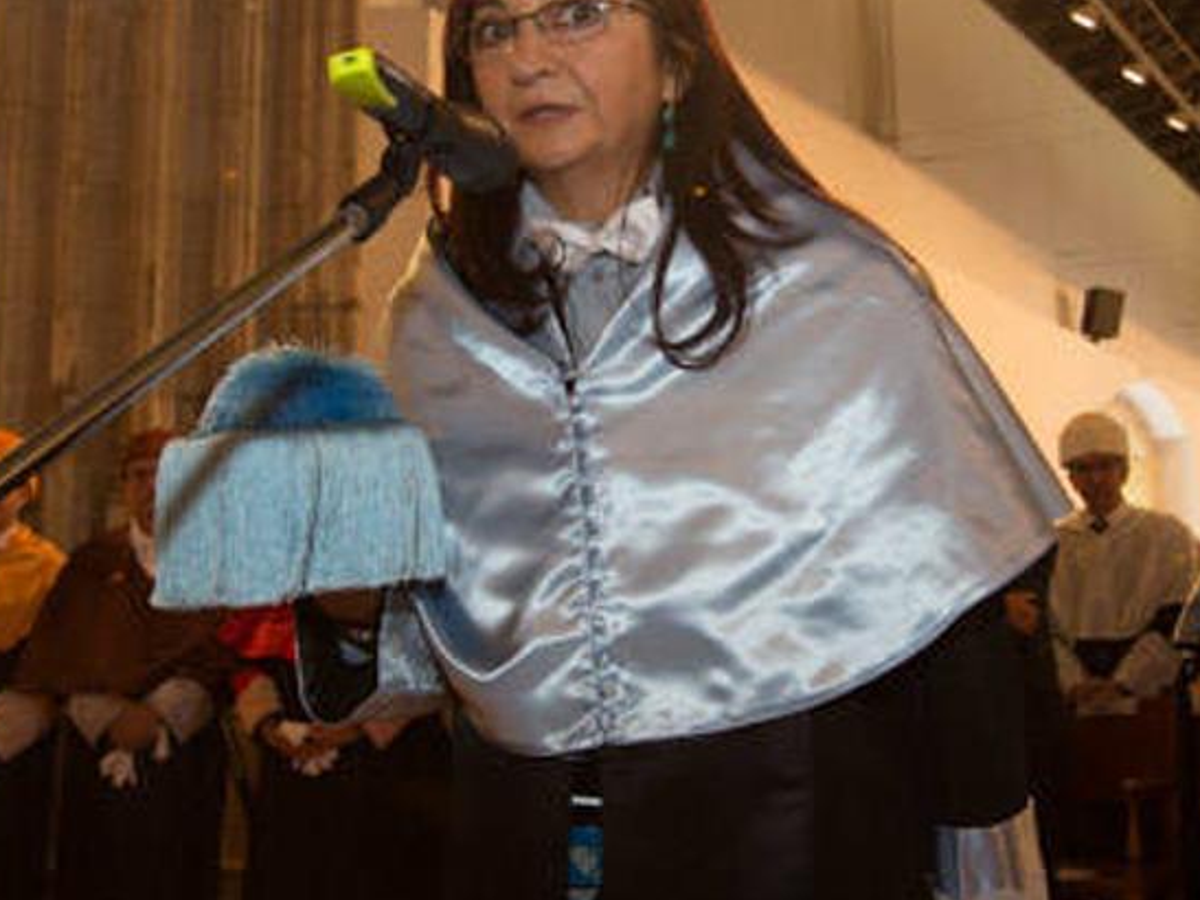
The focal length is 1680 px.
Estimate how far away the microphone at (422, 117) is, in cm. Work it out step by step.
Edge pixels: (326, 61), (512, 183)
Actual size across the line of sight ~ 15.6 cm
Size in the image = sqrt((512 - 326)**2 + (183 - 61)**2) = 222 px
Depth = focal length * actual size / size in the image = 1680 * 15.6 / 222 = 118.1 cm
